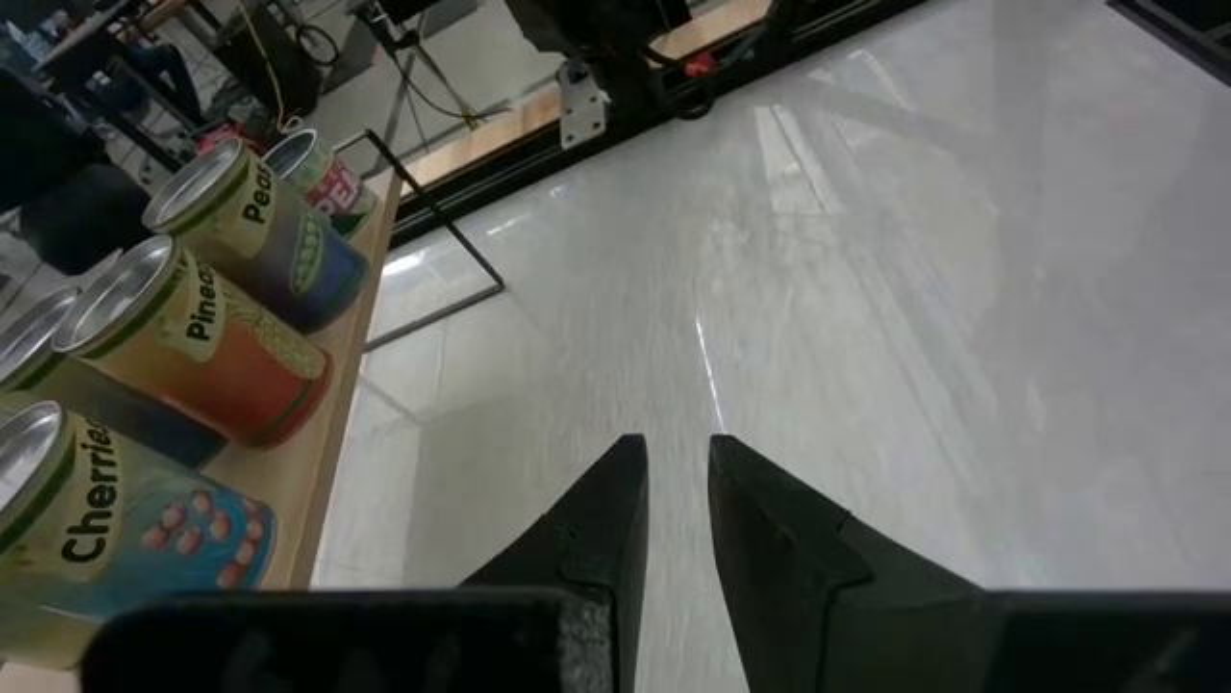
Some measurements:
the small can near x=160, y=326 aperture needed:
0.061 metres.
farther of the silver-topped can near x=301, y=160 and the small can near x=160, y=326:
The silver-topped can.
